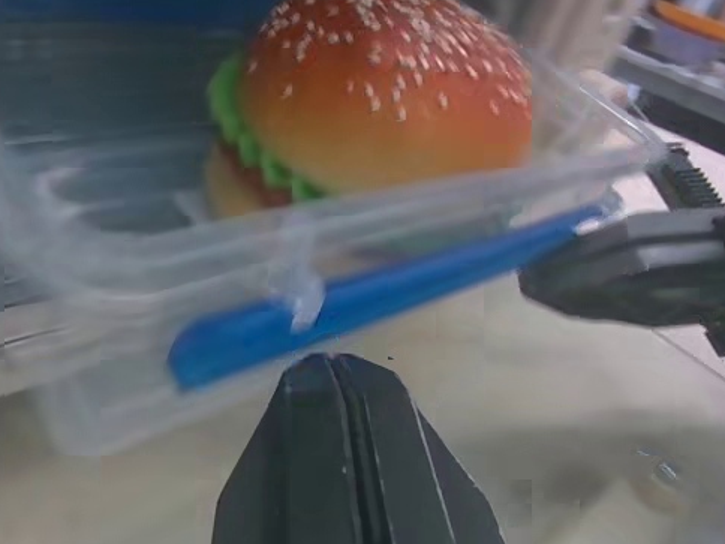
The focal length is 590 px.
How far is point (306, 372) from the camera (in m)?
0.081
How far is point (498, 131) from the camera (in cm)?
18.0
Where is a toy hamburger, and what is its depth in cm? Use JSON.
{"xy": [373, 84], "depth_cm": 16.5}
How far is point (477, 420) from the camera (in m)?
0.206
